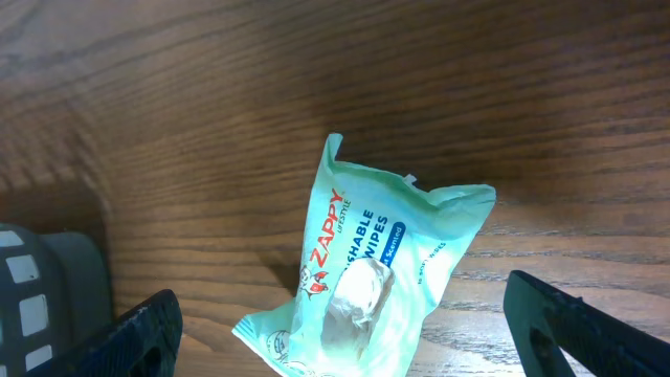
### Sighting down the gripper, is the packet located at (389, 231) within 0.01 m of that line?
No.

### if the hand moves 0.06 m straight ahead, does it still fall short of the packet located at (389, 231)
No.

